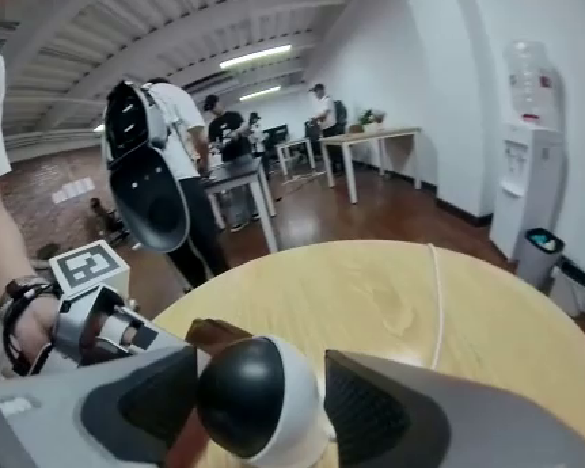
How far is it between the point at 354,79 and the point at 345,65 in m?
0.343

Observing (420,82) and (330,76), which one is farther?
(330,76)

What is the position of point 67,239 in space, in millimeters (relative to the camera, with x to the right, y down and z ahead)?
(-3901, 32, 2327)

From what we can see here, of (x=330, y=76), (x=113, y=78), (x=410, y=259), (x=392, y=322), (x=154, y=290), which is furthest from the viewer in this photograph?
(x=330, y=76)

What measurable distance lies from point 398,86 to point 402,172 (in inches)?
41.25

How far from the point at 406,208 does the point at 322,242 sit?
923 mm

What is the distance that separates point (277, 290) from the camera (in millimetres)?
303

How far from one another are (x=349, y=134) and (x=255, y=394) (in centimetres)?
270.5

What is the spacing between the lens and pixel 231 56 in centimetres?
311.6

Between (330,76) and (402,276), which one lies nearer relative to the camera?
(402,276)

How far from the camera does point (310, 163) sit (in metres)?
4.607

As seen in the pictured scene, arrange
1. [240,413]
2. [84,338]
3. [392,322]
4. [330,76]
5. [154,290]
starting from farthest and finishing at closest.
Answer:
[330,76]
[154,290]
[392,322]
[84,338]
[240,413]

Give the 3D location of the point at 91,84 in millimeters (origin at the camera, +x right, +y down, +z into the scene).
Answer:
(-2861, -2353, 1812)

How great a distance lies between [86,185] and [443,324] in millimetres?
5147

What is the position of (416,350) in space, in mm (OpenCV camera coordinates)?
(131, 117, 184)

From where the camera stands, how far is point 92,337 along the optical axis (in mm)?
114

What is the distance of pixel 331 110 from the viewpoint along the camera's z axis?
9.900 ft

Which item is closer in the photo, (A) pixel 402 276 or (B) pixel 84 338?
(B) pixel 84 338

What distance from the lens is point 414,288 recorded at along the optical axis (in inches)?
9.80

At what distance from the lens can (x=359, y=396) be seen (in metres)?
0.062

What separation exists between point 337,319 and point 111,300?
0.247m

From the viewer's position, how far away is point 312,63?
3.859m

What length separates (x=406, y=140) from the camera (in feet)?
7.371
